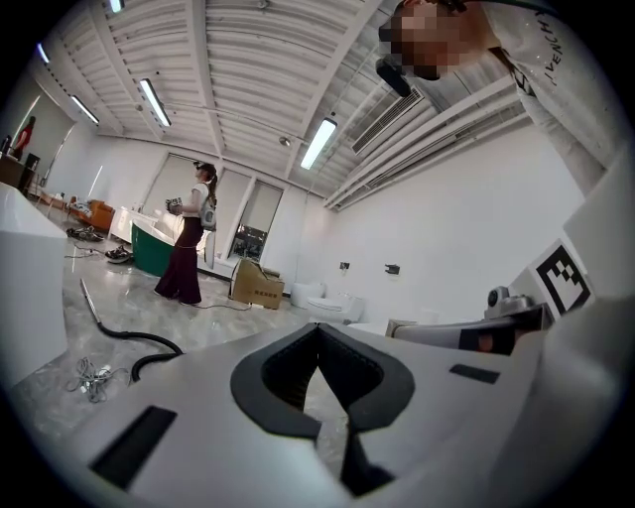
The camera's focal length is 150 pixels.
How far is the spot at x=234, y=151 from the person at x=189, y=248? 2.98 m
